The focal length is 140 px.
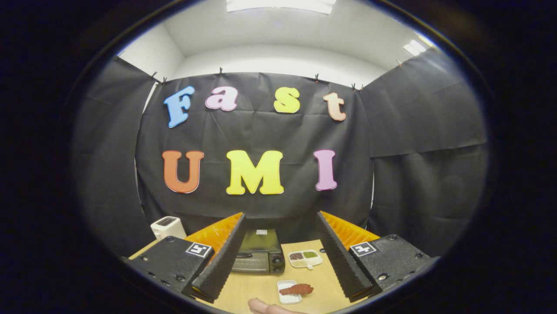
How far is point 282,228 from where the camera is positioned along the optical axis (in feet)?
2.541

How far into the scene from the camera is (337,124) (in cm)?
93.1

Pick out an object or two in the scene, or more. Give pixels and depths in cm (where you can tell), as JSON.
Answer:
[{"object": "small white dish", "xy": [288, 297]}, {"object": "white divided tray", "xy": [305, 258], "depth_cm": 51.2}, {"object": "small white box-shaped appliance", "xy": [168, 226]}, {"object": "table", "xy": [261, 288]}, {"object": "toaster oven", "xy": [260, 253], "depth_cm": 37.5}]

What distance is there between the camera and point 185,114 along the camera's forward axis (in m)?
0.751

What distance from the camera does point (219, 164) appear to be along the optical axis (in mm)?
777

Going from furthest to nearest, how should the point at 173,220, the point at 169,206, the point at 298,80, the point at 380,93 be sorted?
the point at 298,80 > the point at 380,93 > the point at 169,206 > the point at 173,220

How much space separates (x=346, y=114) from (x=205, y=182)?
1127 millimetres

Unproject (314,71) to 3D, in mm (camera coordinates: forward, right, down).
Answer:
(998, 291, -902)

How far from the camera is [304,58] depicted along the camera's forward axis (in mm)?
1024

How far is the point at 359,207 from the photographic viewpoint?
85.3 centimetres

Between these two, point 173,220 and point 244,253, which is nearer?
point 244,253

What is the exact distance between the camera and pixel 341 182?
877 mm

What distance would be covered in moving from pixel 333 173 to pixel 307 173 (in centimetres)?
17.7

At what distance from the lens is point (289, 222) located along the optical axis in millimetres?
787

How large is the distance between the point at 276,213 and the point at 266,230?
0.214 meters

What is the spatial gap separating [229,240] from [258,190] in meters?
0.731

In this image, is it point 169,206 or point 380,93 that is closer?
point 169,206

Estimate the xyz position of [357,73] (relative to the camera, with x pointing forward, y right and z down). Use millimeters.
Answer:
(1096, 832, -1096)
